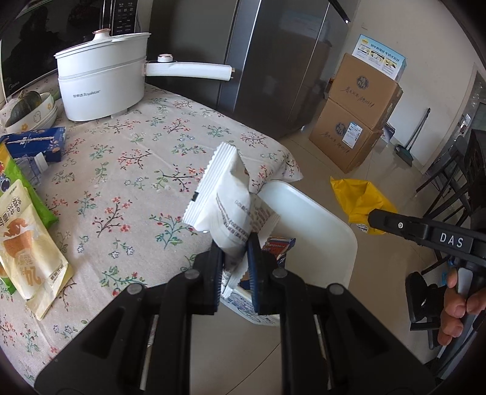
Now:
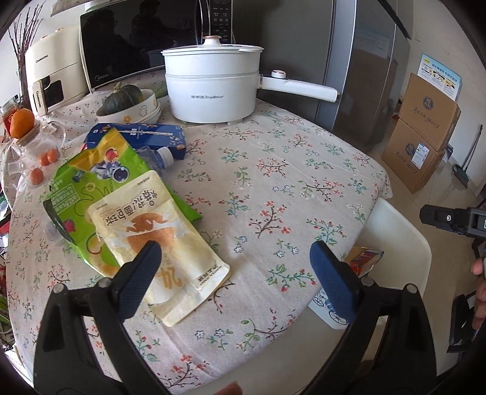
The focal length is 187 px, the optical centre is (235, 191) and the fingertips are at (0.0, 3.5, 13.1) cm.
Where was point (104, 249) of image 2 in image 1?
out of view
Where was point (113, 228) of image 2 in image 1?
out of view
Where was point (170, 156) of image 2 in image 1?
[43, 161]
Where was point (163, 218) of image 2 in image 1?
[25, 222]
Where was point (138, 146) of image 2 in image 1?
[20, 156]
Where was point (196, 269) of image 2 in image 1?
[47, 268]
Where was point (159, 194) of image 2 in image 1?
[22, 200]
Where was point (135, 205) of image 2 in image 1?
[8, 212]
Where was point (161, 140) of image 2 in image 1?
[42, 145]
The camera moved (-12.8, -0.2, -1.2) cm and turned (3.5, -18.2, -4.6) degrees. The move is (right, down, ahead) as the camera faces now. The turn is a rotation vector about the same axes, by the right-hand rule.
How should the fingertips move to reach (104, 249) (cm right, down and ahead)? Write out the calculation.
Match in image 1: out of view, so can't triangulate
Estimated depth ≈ 16.1 cm
Right of the camera ≈ -14.4 cm
Down from the camera ≈ 6.4 cm
From the fingertips = (right, down, depth) − fingertips = (-14.4, 6.4, 16.1) − (0.0, 3.5, 13.1) = (-14.4, 2.9, 3.0) cm
Would closing now pinch that exact spot? no
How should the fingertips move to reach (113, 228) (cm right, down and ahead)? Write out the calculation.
Match in image 1: out of view, so can't triangulate
Estimated depth ≈ 15.6 cm
Right of the camera ≈ -12.2 cm
Down from the camera ≈ 3.8 cm
From the fingertips = (right, down, depth) − fingertips = (-12.2, 3.8, 15.6) − (0.0, 3.5, 13.1) = (-12.2, 0.3, 2.5) cm
Would closing now pinch that exact spot? no
